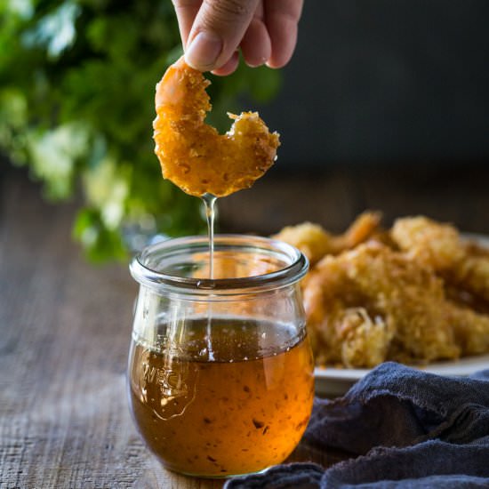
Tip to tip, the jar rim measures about 6.5 cm.
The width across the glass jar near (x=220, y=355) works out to 6.6 cm.
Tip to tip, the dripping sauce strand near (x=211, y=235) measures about 6.3 cm.
